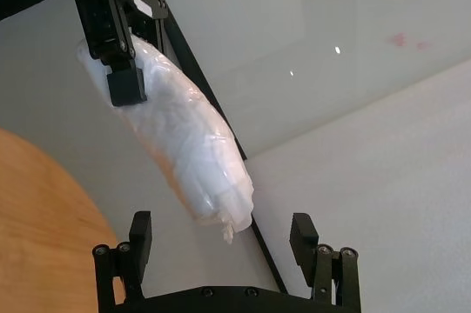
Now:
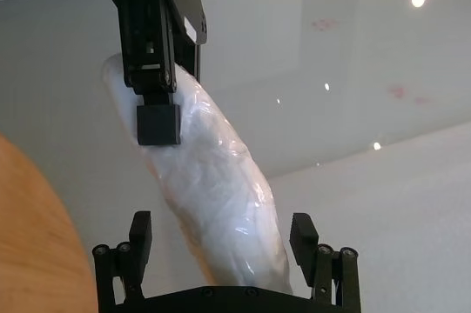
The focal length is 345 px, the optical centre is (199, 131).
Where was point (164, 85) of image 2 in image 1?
[122, 53]
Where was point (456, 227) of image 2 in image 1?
[467, 161]
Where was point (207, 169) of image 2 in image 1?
[169, 115]
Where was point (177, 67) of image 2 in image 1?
[134, 38]
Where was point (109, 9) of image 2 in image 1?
hidden
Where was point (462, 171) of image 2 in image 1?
[469, 107]
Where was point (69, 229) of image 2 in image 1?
[96, 215]
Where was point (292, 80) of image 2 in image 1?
[291, 47]
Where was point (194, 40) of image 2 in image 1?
[150, 15]
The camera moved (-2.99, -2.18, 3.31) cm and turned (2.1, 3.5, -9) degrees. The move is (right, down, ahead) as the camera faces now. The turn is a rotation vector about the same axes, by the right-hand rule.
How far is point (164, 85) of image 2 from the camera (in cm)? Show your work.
Same point in image 1: (122, 53)
Lens distortion: small
With the camera's turn undone = (122, 53) rotated by (-2.1, -3.5, 9) degrees = (113, 52)
Parallax in x = 113 - 164 = -51 px
Pixels from centre = 113 - 199 = -86 px
Depth = (focal length * move right - pixels from centre * move ahead) / parallax = (345 * (-2.99) - (-86) * 3.31) / (-51) = (-1031.55 - (-284.66)) / (-51) = -746.89 / (-51) = 14.6 cm
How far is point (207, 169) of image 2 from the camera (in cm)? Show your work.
Same point in image 1: (169, 115)
Lens distortion: small
With the camera's turn undone = (169, 115) rotated by (-2.1, -3.5, 9) degrees = (150, 121)
Parallax in x = 150 - 207 = -57 px
Pixels from centre = 150 - 199 = -49 px
Depth = (focal length * move right - pixels from centre * move ahead) / parallax = (345 * (-2.99) - (-49) * 3.31) / (-57) = (-1031.55 - (-162.19)) / (-57) = -869.36 / (-57) = 15.3 cm
